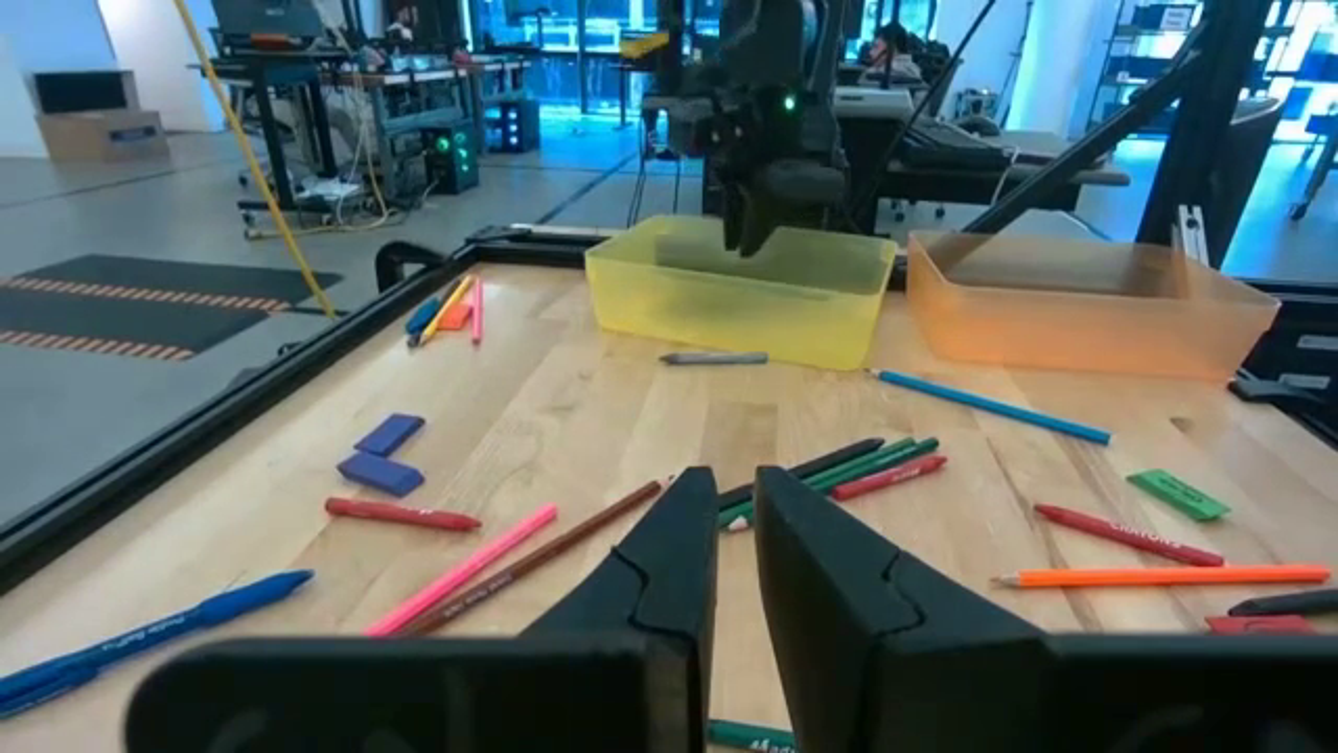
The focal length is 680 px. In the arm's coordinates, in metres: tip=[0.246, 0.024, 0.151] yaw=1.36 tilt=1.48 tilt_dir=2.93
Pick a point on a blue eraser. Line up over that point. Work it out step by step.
Blue eraser: pixel (383, 473)
Spot straight below the gripper: below the image
Offset right in the image ≈ -0.176 m
Offset up in the image ≈ 0.243 m
Image right, in the arm's axes = (cos(yaw), sin(yaw)) = (cos(1.36), sin(1.36)) = (0.209, 0.978)
Image up, in the arm's axes = (-sin(yaw), cos(yaw)) = (-0.978, 0.209)
Move = offset right × image right + offset up × image up = -0.176 × (0.209, 0.978) + 0.243 × (-0.978, 0.209) = (-0.274, -0.121) m
New position = tip + move = (0.246, 0.024) + (-0.274, -0.121) = (-0.028, -0.097) m
Length of the move = √((-0.274)² + (-0.121)²) = 0.300 m
Lined up already (within 0.02 m)? 0.300 ≥ 0.02, so no
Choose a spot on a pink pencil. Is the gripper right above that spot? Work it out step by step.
Pink pencil: pixel (444, 586)
Spot straight below the gripper: below the image
Offset right in the image ≈ -0.112 m
Offset up in the image ≈ 0.153 m
Image right, in the arm's axes = (cos(yaw), sin(yaw)) = (cos(1.36), sin(1.36)) = (0.209, 0.978)
Image up, in the arm's axes = (-sin(yaw), cos(yaw)) = (-0.978, 0.209)
Move = offset right × image right + offset up × image up = -0.112 × (0.209, 0.978) + 0.153 × (-0.978, 0.209) = (-0.173, -0.078) m
New position = tip + move = (0.246, 0.024) + (-0.173, -0.078) = (0.073, -0.054) m
Length of the move = √((-0.173)² + (-0.078)²) = 0.190 m
Lined up (within 0.02 m)? 0.190 ≥ 0.02, so no
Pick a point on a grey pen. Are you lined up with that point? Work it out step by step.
Grey pen: pixel (680, 358)
Spot straight below the gripper: below the image
Offset right in the image ≈ -0.002 m
Offset up in the image ≈ 0.414 m
Image right, in the arm's axes = (cos(yaw), sin(yaw)) = (cos(1.36), sin(1.36)) = (0.209, 0.978)
Image up, in the arm's axes = (-sin(yaw), cos(yaw)) = (-0.978, 0.209)
Move = offset right × image right + offset up × image up = -0.002 × (0.209, 0.978) + 0.414 × (-0.978, 0.209) = (-0.405, 0.085) m
New position = tip + move = (0.246, 0.024) + (-0.405, 0.085) = (-0.159, 0.109) m
Length of the move = √((-0.405)² + 0.085²) = 0.414 m
Lined up (within 0.02 m)? 0.414 ≥ 0.02, so no
